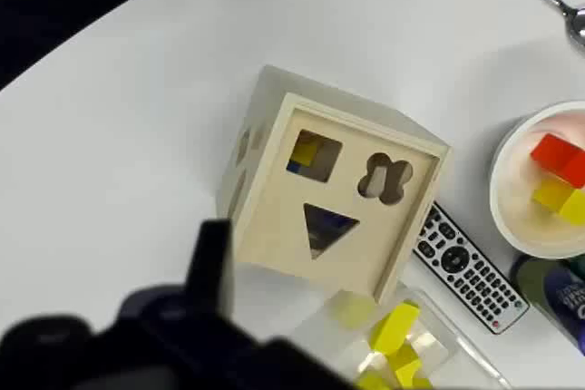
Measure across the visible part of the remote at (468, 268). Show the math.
Physical size ~ 4.9 cm
Edge pixels: (448, 287), (483, 254)
Size in the image = sqrt((483 - 448)**2 + (287 - 254)**2) = 48 px
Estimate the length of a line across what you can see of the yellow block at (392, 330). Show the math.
Physical size ~ 6.2 cm
Edge pixels: (374, 349), (417, 306)
Size in the image = sqrt((417 - 374)**2 + (349 - 306)**2) = 61 px
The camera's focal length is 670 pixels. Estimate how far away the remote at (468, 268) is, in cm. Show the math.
Distance = focal length * physical size / size in the image = 670 * 4.9 / 48 = 68.4 cm
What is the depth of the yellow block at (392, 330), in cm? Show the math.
Distance = focal length * physical size / size in the image = 670 * 6.2 / 61 = 68.1 cm
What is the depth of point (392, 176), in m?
0.53
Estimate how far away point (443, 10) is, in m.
0.62
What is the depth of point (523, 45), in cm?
63.9
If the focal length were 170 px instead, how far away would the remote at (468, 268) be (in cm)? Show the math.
Distance = focal length * physical size / size in the image = 170 * 4.9 / 48 = 17.4 cm
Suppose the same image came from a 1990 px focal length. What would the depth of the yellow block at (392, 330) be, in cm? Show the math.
Distance = focal length * physical size / size in the image = 1990 * 6.2 / 61 = 202.3 cm
